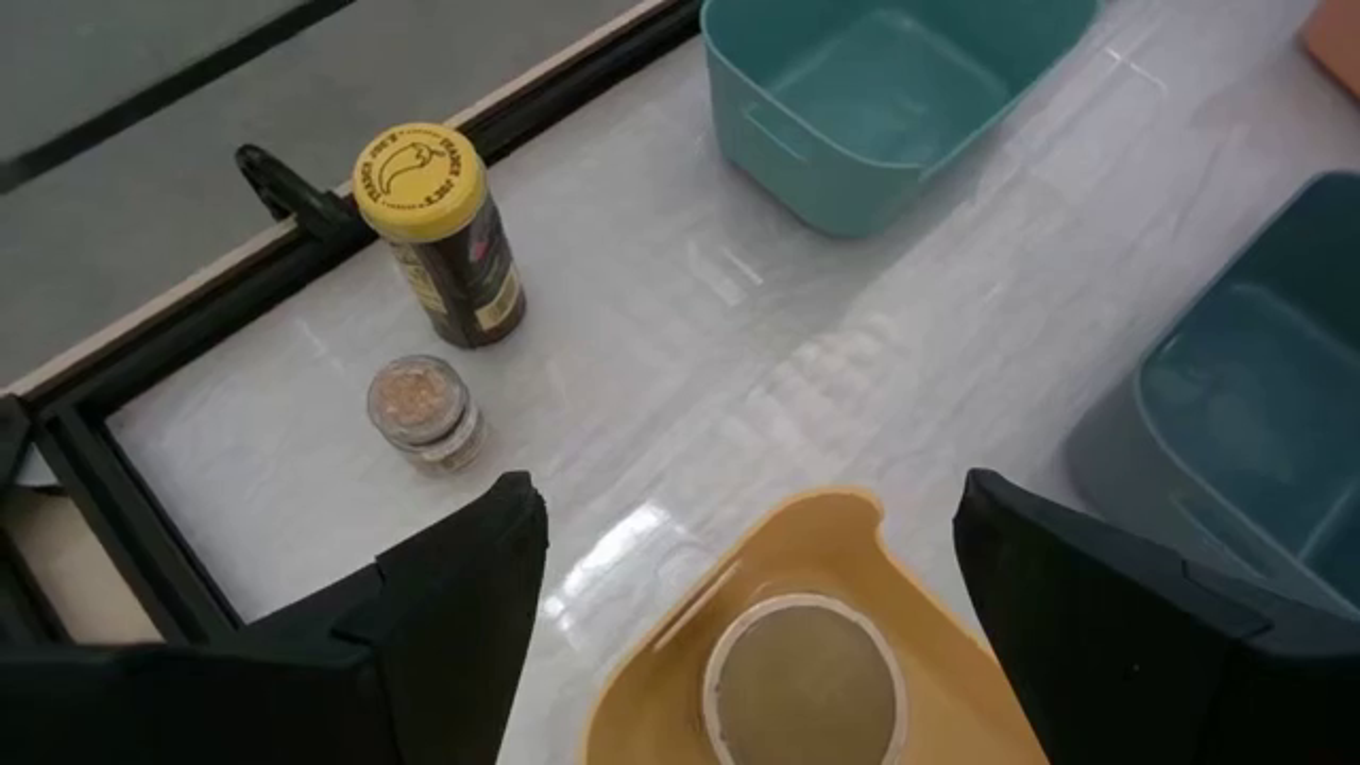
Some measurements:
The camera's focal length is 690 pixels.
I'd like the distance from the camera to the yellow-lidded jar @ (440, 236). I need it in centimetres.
Close to 27.1 cm.
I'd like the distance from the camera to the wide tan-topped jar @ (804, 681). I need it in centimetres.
Close to 19.8 cm.
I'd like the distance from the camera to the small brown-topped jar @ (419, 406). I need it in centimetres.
Close to 28.5 cm.
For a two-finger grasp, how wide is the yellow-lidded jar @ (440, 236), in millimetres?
About 45 mm, judging by the image.
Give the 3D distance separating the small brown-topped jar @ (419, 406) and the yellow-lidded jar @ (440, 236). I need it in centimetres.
About 7.0 cm.
